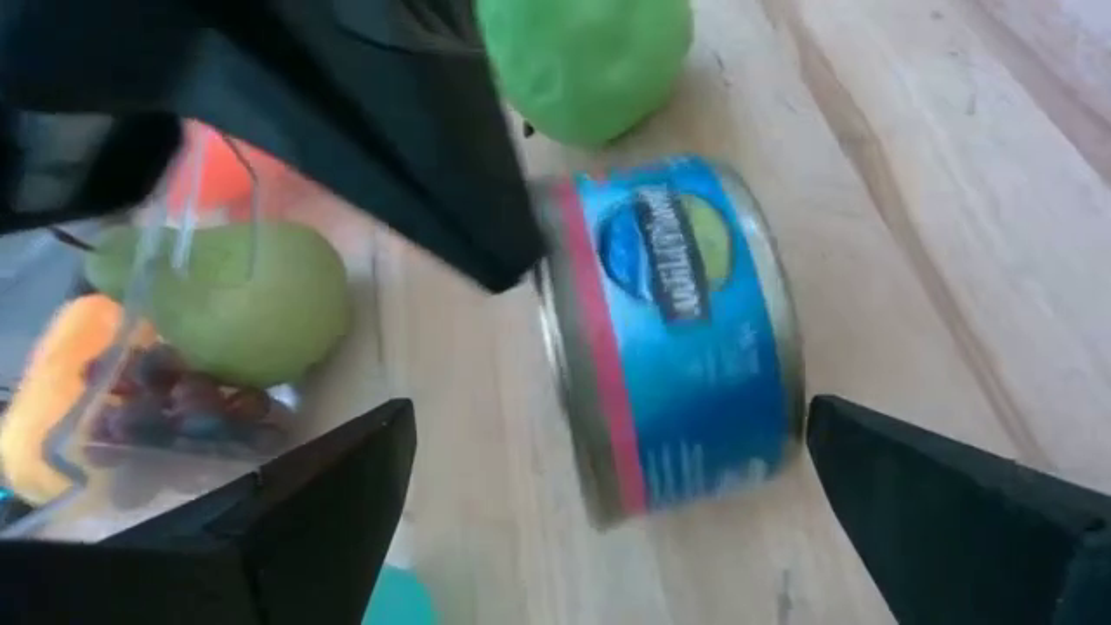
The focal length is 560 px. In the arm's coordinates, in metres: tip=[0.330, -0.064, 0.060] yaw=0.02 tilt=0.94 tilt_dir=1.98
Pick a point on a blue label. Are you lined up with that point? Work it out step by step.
Blue label: at (676, 330)
Going straight down, the gripper lands at: (612, 416)
Error right in the image ≈ 0.016 m
Error up in the image ≈ 0.011 m
Image right, in the arm's axes = (cos(yaw), sin(yaw)) = (cos(0.02), sin(0.02)) = (1.000, 0.020)
Image up, in the arm's axes = (-sin(yaw), cos(yaw)) = (-0.020, 1.000)
Move = error right × image right + error up × image up = 0.016 × (1.000, 0.020) + 0.011 × (-0.020, 1.000) = (0.016, 0.011) m
Goal = tip + move = (0.330, -0.064) + (0.016, 0.011) = (0.346, -0.053) m
Length of the move = √(0.016² + 0.011²) = 0.019 m
Lined up (within 0.02 m)? 0.019 < 0.02, so yes
